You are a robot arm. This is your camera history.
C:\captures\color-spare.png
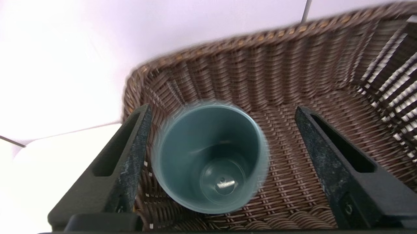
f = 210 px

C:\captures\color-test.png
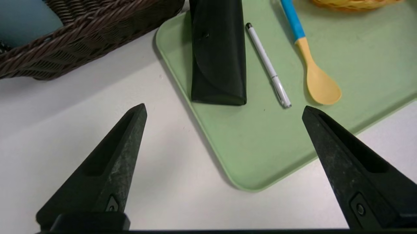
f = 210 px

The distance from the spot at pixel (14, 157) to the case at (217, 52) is twelve inches.
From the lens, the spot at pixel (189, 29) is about twelve inches away.
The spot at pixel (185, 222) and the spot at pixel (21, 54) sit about ten inches from each other.
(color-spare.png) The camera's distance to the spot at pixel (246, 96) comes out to ten inches.
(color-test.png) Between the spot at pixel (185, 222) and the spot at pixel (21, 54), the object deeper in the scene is the spot at pixel (185, 222).
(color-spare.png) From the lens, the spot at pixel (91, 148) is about twelve inches away.
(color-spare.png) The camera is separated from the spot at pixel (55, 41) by seven inches.
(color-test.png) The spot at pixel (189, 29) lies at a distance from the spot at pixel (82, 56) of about six inches.
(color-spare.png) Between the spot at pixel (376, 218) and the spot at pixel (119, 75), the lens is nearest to the spot at pixel (376, 218).
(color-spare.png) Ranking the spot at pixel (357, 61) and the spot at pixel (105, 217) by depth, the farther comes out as the spot at pixel (357, 61).
